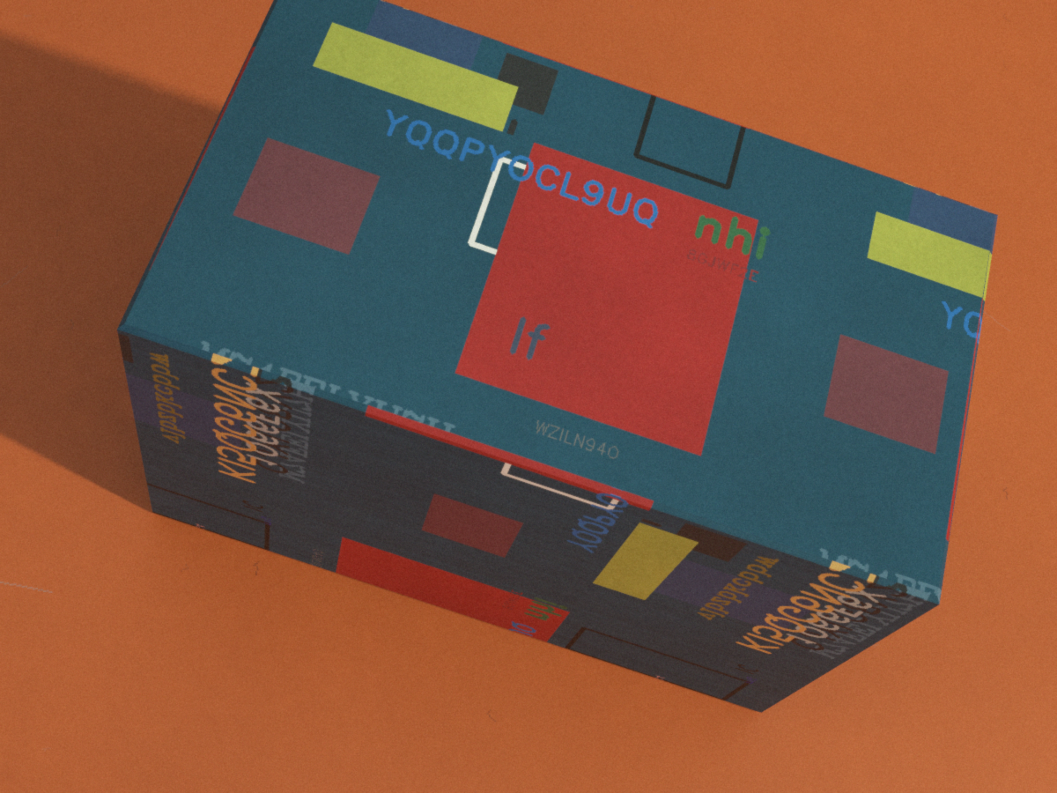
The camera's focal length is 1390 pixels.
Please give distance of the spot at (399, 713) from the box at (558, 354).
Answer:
Around 3.4 inches.
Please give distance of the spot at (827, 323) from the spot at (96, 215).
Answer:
Around 5.9 inches.
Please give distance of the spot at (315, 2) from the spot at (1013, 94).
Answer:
Around 7.5 inches.
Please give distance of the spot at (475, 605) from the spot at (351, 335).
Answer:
Around 3.0 inches.
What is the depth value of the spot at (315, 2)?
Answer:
Around 8.4 inches.
